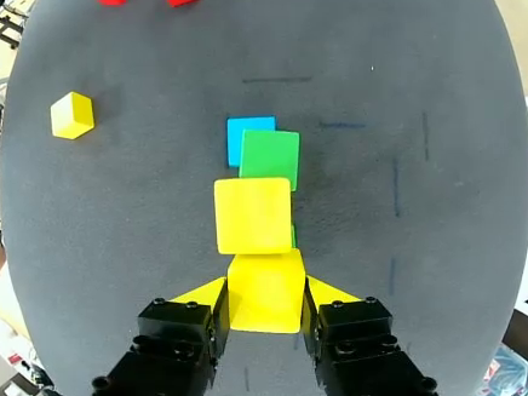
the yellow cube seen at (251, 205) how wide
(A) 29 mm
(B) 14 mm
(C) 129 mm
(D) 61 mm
A
